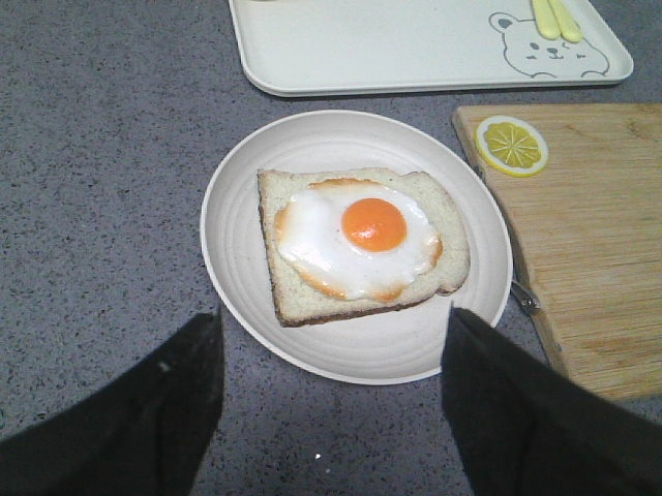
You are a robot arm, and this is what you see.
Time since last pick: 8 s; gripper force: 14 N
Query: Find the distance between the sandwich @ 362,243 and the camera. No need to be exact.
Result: Looks like 12 inches.
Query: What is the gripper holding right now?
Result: The gripper isn't holding anything.
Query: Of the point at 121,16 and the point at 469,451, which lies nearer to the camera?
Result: The point at 469,451.
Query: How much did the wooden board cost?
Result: Can't tell from the photo.
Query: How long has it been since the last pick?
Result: It has been 8 s since the last pick.
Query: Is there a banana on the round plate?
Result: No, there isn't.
